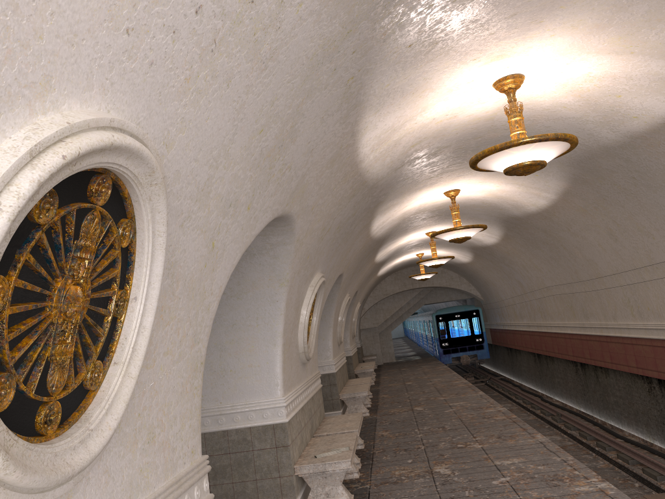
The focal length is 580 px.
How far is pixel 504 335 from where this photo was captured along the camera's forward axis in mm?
21966

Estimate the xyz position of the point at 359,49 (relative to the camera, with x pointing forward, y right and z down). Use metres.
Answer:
(3.62, 0.17, -1.25)

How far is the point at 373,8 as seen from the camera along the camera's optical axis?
10.8 ft

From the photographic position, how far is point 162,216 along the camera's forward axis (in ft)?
7.50

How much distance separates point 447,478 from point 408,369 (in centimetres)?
1512

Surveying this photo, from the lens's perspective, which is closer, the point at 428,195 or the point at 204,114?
the point at 204,114

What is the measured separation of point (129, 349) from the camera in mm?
2298

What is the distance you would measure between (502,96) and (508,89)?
1.55 feet

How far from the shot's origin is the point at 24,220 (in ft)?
7.19

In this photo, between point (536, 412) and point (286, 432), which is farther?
point (536, 412)

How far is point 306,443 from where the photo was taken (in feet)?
23.3

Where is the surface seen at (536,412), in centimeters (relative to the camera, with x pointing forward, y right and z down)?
(1529, 540, 432)

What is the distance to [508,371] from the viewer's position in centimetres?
2263

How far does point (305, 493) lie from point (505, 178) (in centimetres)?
588

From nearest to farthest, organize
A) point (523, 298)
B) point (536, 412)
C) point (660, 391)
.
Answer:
1. point (660, 391)
2. point (536, 412)
3. point (523, 298)

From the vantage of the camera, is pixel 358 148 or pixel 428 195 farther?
pixel 428 195

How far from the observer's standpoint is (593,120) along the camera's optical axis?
6570 millimetres

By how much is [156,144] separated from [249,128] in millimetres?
903

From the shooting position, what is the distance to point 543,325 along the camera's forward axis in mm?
16142

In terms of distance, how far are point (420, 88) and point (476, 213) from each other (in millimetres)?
7954

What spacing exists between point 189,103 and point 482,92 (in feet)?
13.6

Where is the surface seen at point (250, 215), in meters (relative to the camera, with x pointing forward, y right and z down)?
(3.79, -0.54, -0.22)

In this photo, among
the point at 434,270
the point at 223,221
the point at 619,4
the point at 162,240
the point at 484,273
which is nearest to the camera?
the point at 162,240
